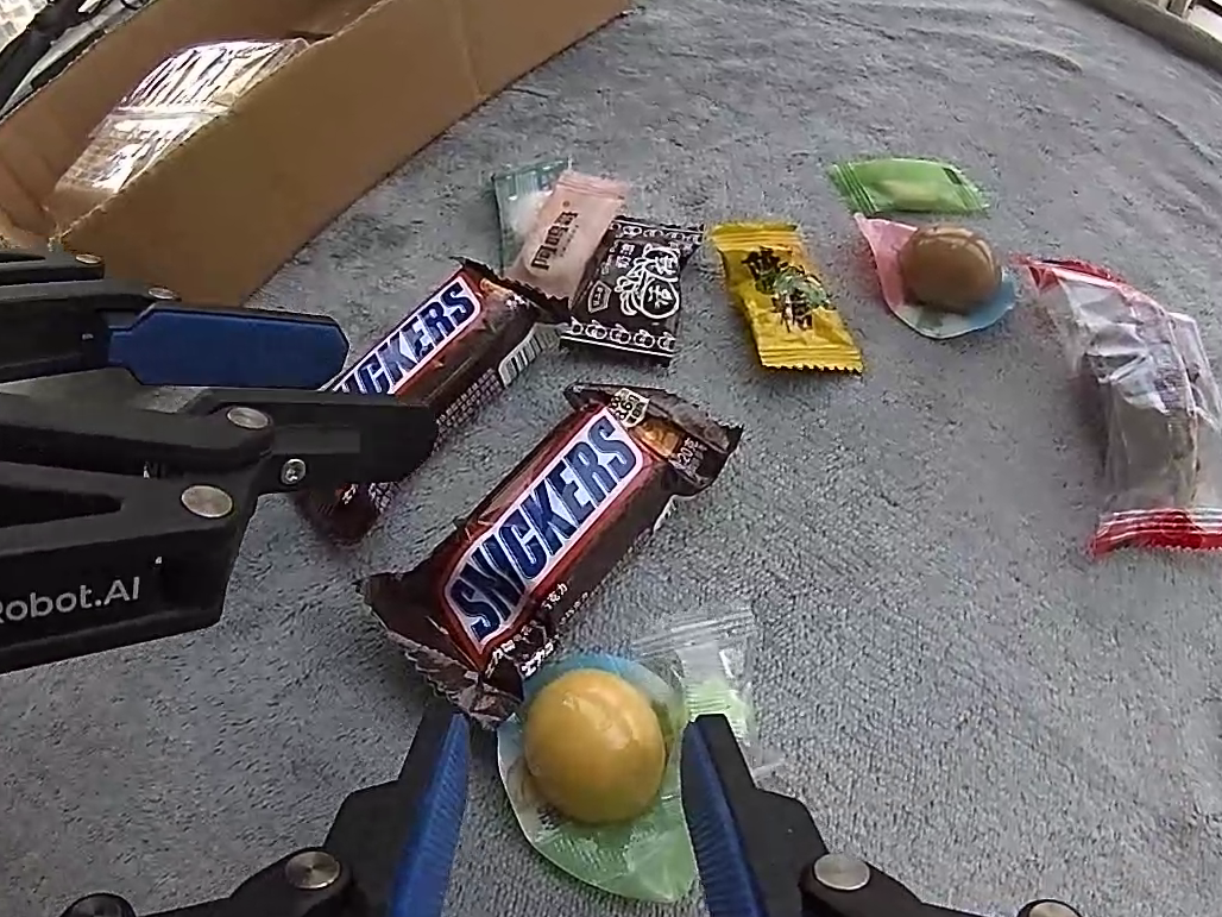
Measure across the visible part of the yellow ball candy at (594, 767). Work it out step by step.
Actual size ≈ 2.9 cm
Endpoints: (594, 670), (594, 823)
Size in the image = 823 − 670 = 153 px
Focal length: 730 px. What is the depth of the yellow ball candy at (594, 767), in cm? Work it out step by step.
Distance from the camera = focal length × actual size ÷ size in the image = 730 × 2.9 ÷ 153 = 13.8 cm
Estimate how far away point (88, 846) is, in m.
0.15
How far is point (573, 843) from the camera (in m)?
0.13
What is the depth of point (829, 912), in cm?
7.0
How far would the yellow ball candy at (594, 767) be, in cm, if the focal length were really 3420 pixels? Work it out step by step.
Distance from the camera = focal length × actual size ÷ size in the image = 3420 × 2.9 ÷ 153 = 64.8 cm
